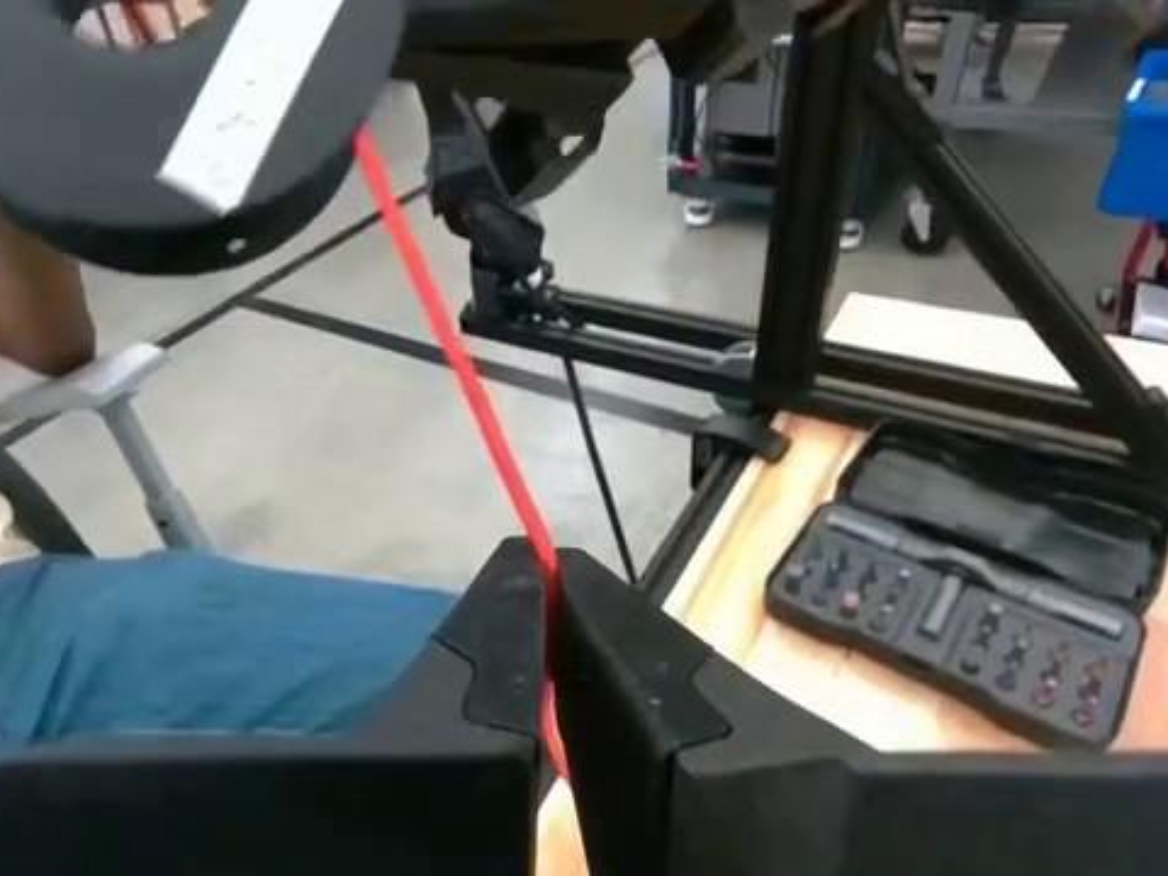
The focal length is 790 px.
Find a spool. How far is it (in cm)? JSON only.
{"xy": [49, 110], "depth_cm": 9.0}
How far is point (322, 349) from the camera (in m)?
2.190
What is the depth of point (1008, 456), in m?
0.480
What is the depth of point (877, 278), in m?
2.053
